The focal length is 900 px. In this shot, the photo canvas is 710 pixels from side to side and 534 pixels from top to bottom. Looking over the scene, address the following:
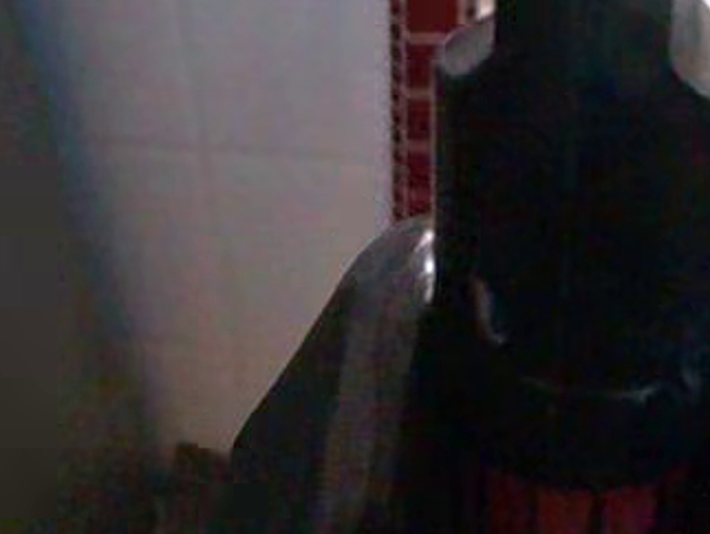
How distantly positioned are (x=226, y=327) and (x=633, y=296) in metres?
0.91

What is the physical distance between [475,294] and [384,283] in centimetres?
1.4

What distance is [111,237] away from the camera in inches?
36.23

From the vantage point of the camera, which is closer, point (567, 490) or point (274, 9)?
point (567, 490)

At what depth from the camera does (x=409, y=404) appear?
0.07 m

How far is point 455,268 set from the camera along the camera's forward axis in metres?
0.06

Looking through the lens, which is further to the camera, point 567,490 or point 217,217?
point 217,217

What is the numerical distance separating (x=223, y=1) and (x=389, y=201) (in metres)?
0.22

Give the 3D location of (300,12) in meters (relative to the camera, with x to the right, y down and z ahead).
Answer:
(-0.044, -0.210, 0.741)

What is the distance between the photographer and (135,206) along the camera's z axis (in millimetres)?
894

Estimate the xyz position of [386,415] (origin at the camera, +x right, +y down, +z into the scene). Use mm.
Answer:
(2, 10, 64)

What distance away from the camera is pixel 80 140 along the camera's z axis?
86.6cm

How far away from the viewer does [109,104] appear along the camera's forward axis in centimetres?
83.8

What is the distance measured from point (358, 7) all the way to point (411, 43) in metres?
0.05

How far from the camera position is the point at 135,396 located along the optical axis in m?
0.98

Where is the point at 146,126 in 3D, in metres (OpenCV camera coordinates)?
(-0.186, -0.128, 0.842)

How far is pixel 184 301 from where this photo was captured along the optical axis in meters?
0.94

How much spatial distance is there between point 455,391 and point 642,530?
19 mm

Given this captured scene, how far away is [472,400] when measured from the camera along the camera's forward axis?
0.07 m
